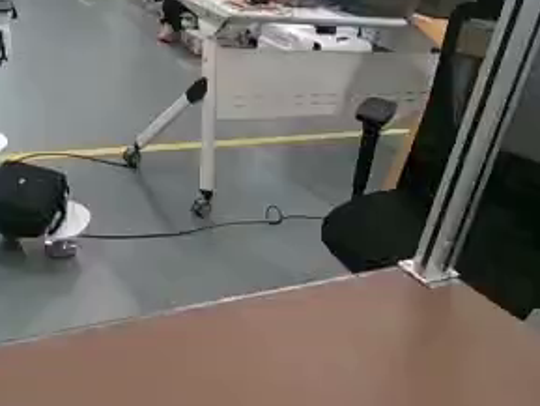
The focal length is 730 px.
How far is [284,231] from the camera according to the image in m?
2.648

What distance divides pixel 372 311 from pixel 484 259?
97.9 cm

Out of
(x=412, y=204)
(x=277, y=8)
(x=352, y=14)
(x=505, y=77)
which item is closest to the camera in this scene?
(x=505, y=77)

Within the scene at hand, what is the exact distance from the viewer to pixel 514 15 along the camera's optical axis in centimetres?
82.4

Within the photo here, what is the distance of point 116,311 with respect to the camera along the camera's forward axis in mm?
1991

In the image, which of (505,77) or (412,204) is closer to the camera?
(505,77)

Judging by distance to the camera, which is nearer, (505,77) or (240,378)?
(240,378)

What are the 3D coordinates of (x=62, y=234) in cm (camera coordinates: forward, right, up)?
(208.8, -61.0, -9.3)

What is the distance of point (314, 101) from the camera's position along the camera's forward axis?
2886 millimetres

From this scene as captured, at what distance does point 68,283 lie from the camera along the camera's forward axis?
205.8cm

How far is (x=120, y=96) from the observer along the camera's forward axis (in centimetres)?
360.1

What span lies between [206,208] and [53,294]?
75.9 centimetres

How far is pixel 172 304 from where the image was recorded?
2.087m

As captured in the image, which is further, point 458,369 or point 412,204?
point 412,204

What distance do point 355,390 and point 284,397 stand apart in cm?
7.8

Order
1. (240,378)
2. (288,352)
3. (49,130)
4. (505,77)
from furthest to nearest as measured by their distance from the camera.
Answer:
(49,130), (505,77), (288,352), (240,378)

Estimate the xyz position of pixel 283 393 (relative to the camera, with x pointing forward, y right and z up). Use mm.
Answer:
(679, 11, -178)

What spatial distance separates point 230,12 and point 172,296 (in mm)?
917

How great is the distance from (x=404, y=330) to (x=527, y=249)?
3.722 feet

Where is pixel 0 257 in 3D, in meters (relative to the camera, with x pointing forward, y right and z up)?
(2.101, -0.801, -0.161)

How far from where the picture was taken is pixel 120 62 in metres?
4.103

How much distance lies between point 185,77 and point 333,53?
151.1 centimetres

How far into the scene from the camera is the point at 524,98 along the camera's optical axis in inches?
74.58
